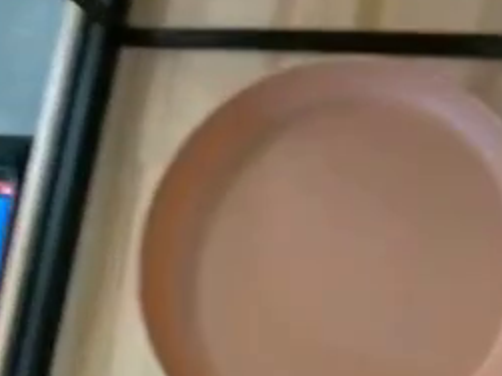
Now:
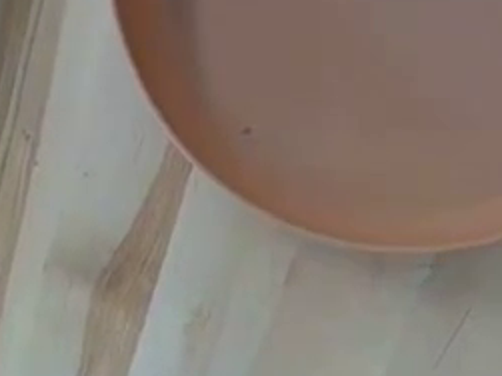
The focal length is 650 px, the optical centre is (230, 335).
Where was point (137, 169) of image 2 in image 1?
out of view
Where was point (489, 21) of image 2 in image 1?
[384, 309]
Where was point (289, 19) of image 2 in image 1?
[257, 321]
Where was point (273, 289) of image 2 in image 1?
out of view
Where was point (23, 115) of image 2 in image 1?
out of view
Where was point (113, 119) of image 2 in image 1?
out of view
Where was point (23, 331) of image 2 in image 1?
out of view
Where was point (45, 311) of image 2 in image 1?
out of view
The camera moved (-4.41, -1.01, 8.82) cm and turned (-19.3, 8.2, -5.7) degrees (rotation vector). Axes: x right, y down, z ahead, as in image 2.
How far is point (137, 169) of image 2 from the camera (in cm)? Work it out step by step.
Same point in image 1: out of view, so can't triangulate
Depth by eye ≈ 23.1 cm
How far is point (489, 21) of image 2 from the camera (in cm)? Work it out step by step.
Same point in image 1: (384, 309)
Lens distortion: small
Without the rotation = (384, 309) rotated by (19.3, -8.2, 5.7) degrees = (308, 93)
Shift in x = 308 − 489 = -181 px
Pixels from centre = 308 − 230 = 78 px
Depth = (focal length × move right − pixels from centre × move ahead) ÷ shift = (650 × (-4.41) − 78 × 8.82) ÷ (-181) = (-2866.5 − 687.96) ÷ (-181) = -3554.46 ÷ (-181) = 19.6 cm
